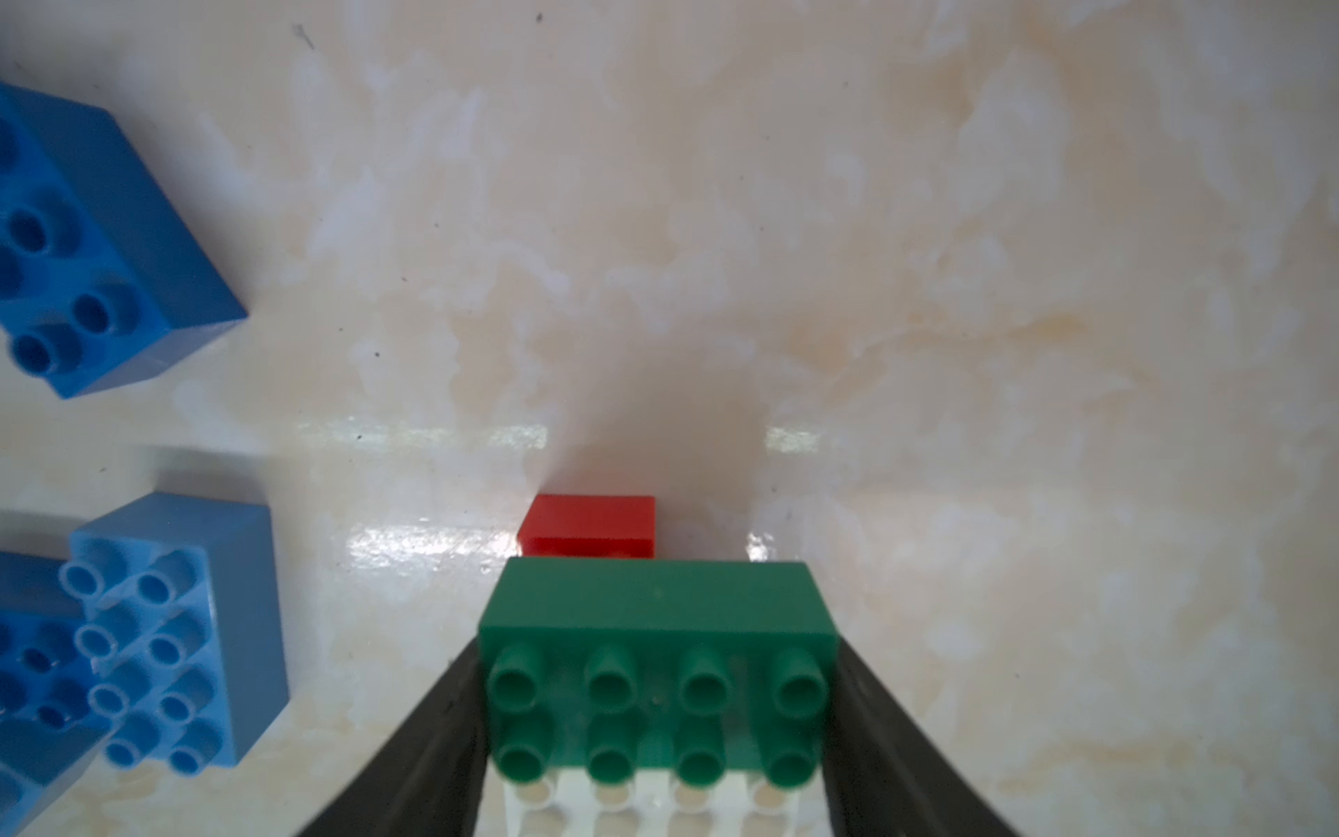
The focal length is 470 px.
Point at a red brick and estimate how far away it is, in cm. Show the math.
Position in the image: (586, 526)
Edges: (522, 524), (655, 527)
Size in the image = √((655 - 522)² + (527 - 524)²) = 133 px
True size ≈ 3.1 cm
Depth = focal length · true size / size in the image = 470 · 3.1 / 133 = 11.0 cm
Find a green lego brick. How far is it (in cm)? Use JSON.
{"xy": [656, 653], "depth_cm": 7.9}
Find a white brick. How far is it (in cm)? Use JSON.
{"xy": [651, 804], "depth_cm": 8.9}
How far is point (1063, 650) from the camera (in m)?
0.137
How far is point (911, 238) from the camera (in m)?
0.109
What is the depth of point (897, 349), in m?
0.115
